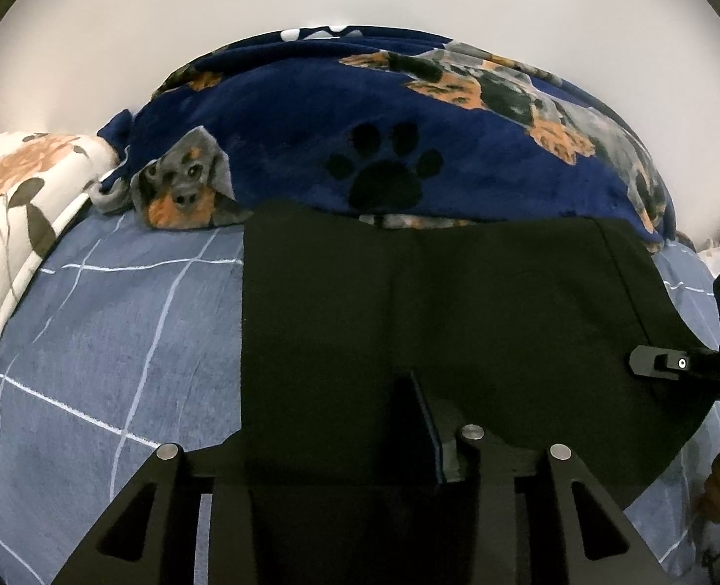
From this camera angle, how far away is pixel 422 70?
0.20m

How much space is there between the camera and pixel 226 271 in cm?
19.0

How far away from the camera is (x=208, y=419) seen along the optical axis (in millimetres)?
124

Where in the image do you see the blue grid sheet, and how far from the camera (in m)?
(113, 332), 0.145 m

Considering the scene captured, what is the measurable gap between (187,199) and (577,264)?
0.30 metres

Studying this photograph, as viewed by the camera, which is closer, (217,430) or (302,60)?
(217,430)

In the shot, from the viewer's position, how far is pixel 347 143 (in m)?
0.19

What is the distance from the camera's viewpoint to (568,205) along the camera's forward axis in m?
0.21

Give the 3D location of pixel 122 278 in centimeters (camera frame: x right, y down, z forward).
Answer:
(-17.9, -1.1, 17.6)

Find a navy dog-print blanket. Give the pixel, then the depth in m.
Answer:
(309, 110), 0.185 m

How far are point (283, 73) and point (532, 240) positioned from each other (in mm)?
237

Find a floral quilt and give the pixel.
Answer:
(15, 184)

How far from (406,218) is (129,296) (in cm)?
21.1

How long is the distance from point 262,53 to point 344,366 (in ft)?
1.00

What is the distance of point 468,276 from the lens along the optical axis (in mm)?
171

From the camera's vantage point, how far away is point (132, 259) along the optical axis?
7.48 inches

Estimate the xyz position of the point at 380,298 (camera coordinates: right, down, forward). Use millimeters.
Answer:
(10, 3, 151)

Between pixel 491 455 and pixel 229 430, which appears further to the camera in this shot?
pixel 229 430

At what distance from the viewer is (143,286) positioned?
0.567 ft
